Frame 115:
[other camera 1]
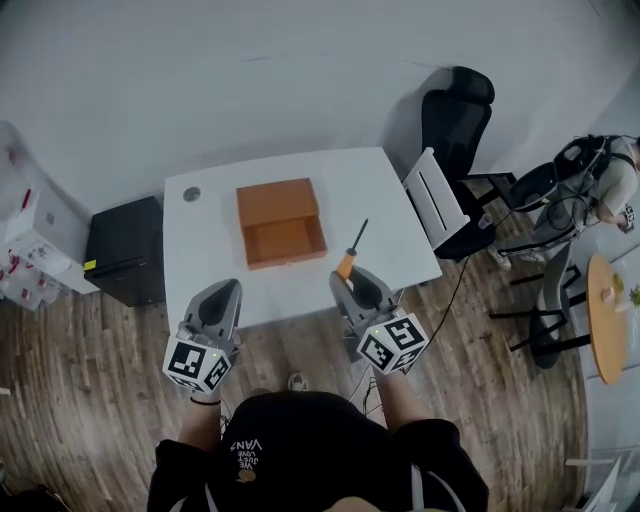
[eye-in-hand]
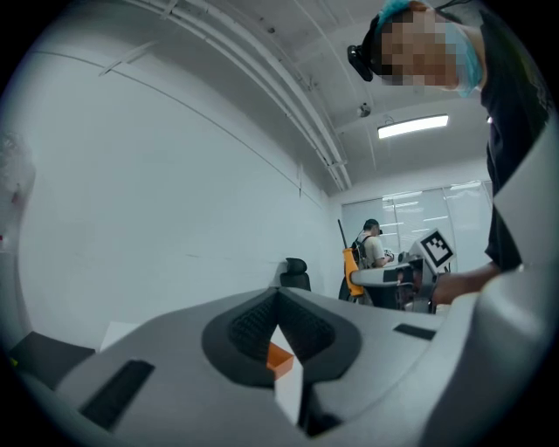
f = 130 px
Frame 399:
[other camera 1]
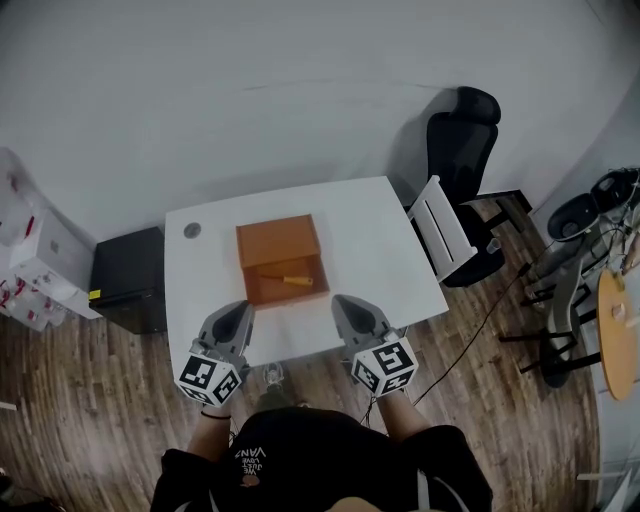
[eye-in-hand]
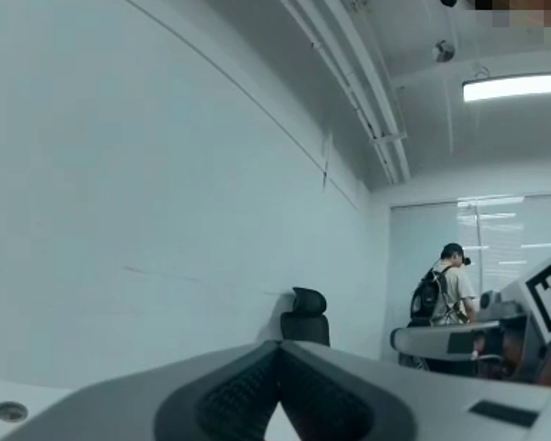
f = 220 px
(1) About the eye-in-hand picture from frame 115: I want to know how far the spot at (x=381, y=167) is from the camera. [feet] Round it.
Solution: 8 feet
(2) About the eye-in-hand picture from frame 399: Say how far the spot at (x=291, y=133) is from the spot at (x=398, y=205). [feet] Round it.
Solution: 6 feet
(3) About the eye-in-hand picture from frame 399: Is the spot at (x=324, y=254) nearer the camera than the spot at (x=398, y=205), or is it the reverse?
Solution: the spot at (x=324, y=254)
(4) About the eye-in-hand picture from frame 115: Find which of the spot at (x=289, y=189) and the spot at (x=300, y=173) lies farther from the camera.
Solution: the spot at (x=300, y=173)
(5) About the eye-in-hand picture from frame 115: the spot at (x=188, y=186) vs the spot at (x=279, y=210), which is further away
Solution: the spot at (x=279, y=210)
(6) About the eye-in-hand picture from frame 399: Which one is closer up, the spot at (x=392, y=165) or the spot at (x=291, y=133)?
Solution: the spot at (x=291, y=133)
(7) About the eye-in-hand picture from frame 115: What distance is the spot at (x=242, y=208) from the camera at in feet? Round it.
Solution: 4 feet
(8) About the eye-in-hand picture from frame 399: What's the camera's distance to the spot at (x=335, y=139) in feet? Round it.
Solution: 7 feet
